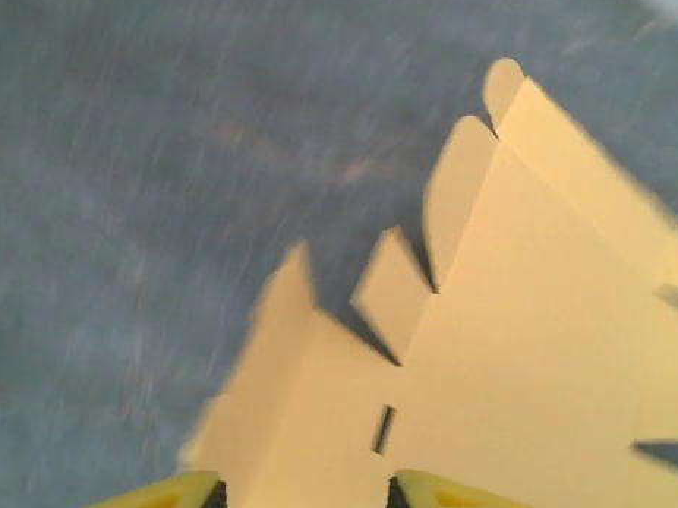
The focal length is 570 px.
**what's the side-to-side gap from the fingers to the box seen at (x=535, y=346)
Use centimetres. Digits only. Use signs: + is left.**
-12.4

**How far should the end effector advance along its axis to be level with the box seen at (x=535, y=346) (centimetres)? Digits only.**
19.5

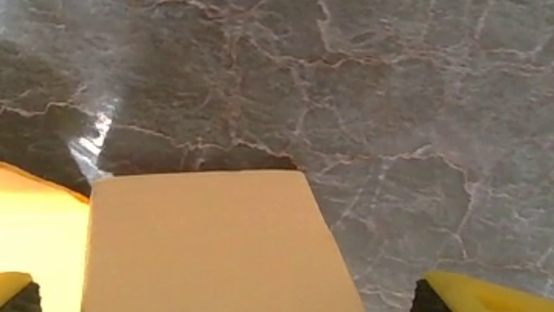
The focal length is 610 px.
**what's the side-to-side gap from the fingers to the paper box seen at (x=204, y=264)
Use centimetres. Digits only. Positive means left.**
0.3

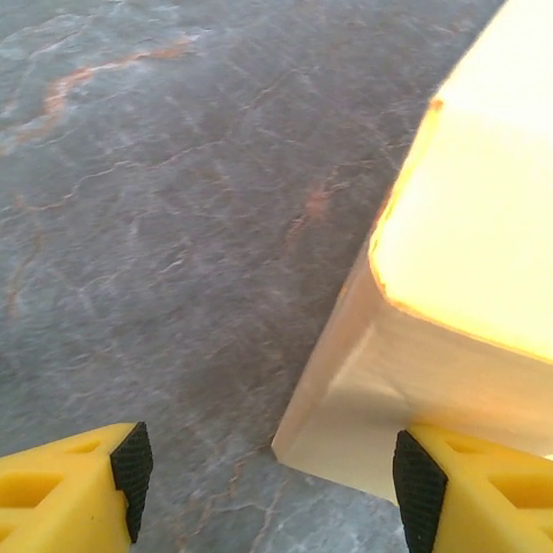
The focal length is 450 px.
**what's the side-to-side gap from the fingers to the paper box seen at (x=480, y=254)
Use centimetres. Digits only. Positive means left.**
-3.2

